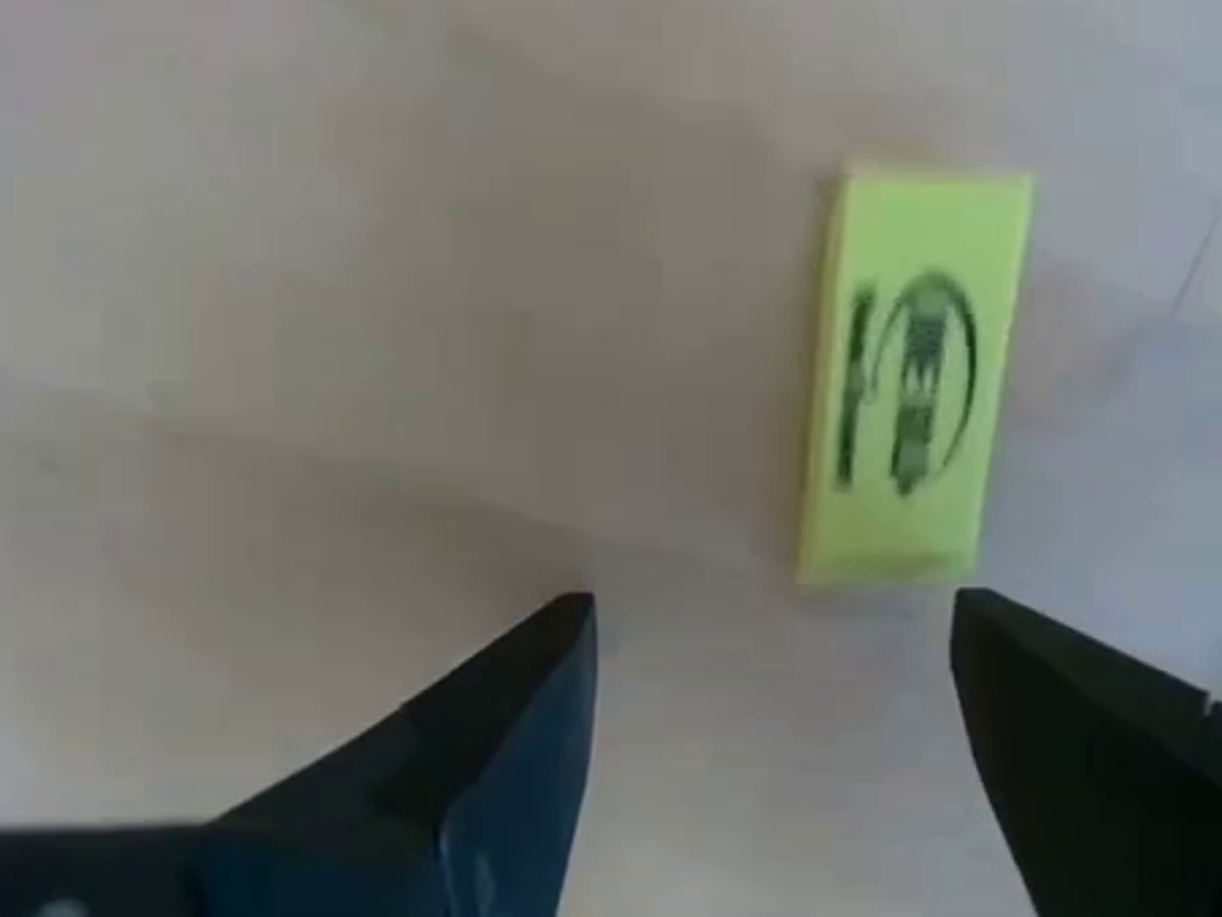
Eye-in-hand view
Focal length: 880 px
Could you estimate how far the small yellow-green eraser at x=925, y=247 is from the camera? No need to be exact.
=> It's 10 cm away.
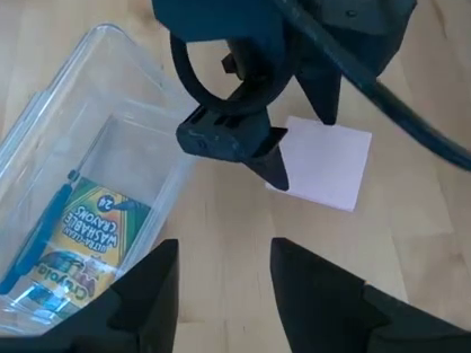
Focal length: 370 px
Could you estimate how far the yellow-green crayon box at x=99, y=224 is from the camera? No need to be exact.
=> It's 31 cm away.
